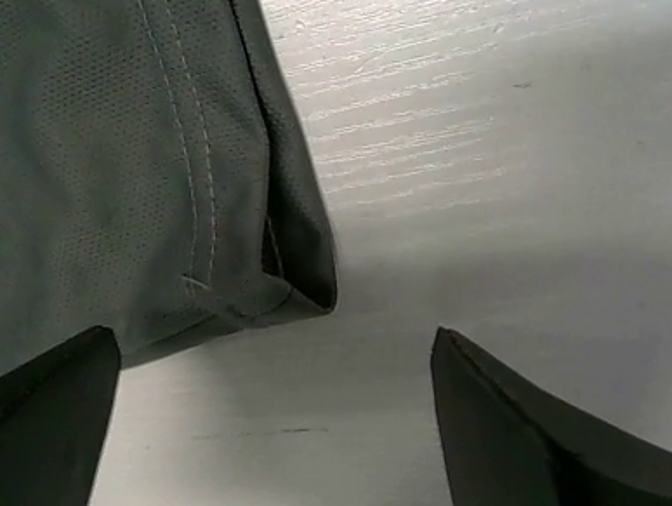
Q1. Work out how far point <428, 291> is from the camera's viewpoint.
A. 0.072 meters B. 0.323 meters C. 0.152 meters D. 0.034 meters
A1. C

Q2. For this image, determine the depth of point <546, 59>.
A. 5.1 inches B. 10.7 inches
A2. A

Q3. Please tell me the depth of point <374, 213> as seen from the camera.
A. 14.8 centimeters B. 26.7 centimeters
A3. A

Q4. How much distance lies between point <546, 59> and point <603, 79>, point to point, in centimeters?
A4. 1.1 centimeters

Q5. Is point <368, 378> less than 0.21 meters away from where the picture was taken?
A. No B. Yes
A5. B

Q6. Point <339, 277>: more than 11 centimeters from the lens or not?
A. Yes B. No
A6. A

